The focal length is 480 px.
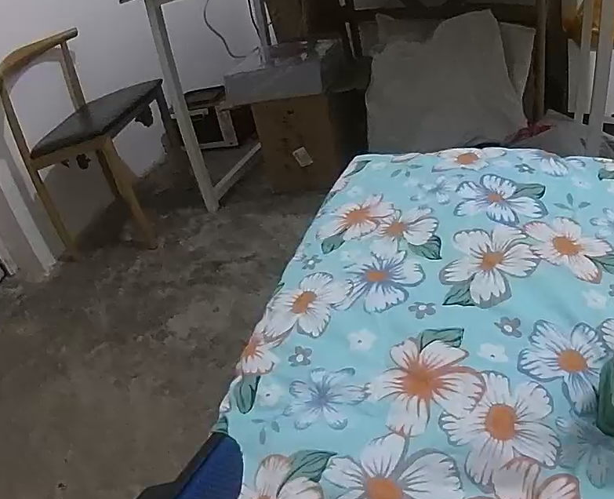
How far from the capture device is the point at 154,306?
1.230 meters

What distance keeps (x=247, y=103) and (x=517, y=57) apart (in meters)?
0.852

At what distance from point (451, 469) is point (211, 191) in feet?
4.553

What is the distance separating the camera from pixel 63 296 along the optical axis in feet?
4.554

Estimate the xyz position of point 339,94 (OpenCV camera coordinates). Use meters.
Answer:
(0.077, -0.457, 1.380)

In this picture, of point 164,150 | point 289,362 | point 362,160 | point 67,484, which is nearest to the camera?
point 289,362

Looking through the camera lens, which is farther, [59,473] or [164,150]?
[164,150]

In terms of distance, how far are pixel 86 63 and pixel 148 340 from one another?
1.095 meters

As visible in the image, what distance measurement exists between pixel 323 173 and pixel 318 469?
4.168ft

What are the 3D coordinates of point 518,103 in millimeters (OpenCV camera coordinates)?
(655, -489, 1405)

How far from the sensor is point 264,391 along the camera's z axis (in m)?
0.302

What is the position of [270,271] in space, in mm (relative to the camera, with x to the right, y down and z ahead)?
(-94, 53, 1227)

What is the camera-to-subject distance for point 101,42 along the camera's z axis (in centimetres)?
160.4

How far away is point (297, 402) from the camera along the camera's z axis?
28.6 cm

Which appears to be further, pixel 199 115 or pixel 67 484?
pixel 199 115

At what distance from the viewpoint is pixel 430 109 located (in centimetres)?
142.3

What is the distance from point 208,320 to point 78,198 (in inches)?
34.36

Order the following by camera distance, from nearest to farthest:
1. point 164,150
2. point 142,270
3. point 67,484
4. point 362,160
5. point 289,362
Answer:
1. point 289,362
2. point 362,160
3. point 67,484
4. point 142,270
5. point 164,150

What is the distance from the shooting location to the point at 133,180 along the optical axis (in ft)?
6.228

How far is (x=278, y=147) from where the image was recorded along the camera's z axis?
143.6 centimetres

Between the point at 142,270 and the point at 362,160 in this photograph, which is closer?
the point at 362,160

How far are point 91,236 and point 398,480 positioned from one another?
1.668m

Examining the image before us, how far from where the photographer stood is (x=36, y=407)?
3.435 feet
